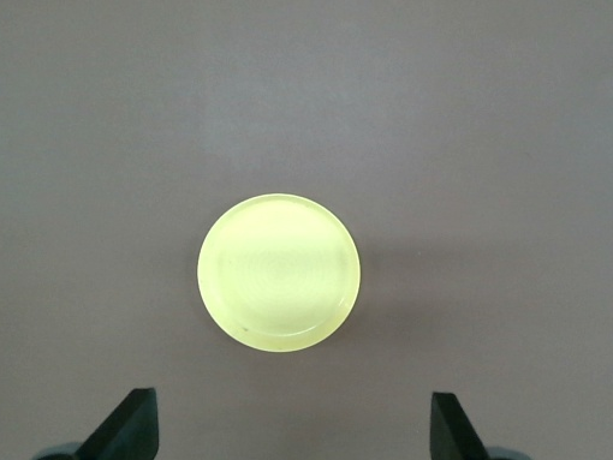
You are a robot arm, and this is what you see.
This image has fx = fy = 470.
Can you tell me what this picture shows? A pale yellow-green round plate lies on a plain grey surface, with two dark gripper fingers at the bottom edge of the view.
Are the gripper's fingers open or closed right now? The gripper is open, with its two fingers spread wide apart.
Tell me if the surface at 451,29 is nearer to the camera than 20 cm. Reply YES or NO. NO
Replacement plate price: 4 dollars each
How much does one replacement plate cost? 4 dollars
depth of the yellow plate at 279,272
(in centimetres) Digits only. 55.0
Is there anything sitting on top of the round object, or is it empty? It is empty, with nothing sitting on it.
Find the depth of the surface at 11,126. (in centimetres) Digits only. 53.7
